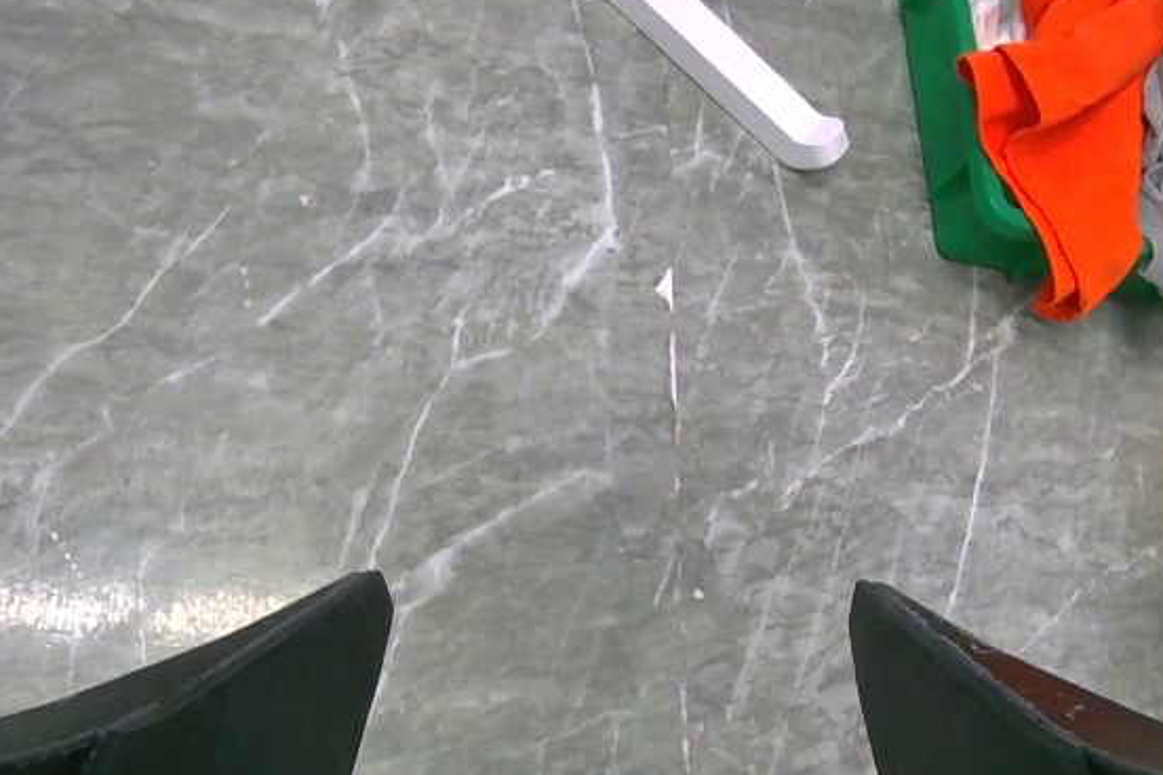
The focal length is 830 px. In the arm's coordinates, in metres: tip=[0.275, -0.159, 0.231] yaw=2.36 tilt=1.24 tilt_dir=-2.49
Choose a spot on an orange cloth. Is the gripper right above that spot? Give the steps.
Orange cloth: at (1058, 93)
Where the gripper would land: (434, 696)
Offset right in the image ~ 0.278 m
Offset up in the image ~ 0.320 m
Image right, in the arm's axes = (cos(yaw), sin(yaw)) = (cos(2.36), sin(2.36)) = (-0.710, 0.704)
Image up, in the arm's axes = (-sin(yaw), cos(yaw)) = (-0.704, -0.710)
Move = offset right * image right + offset up * image up = 0.278 * (-0.710, 0.704) + 0.320 * (-0.704, -0.710) = (-0.423, -0.031) m
New position = tip + move = (0.275, -0.159) + (-0.423, -0.031) = (-0.148, -0.190) m
Distance to move = sqrt((-0.423)**2 + (-0.031)**2) = 0.424 m
Lined up (within 0.02 m)? 0.424 >= 0.02, so no
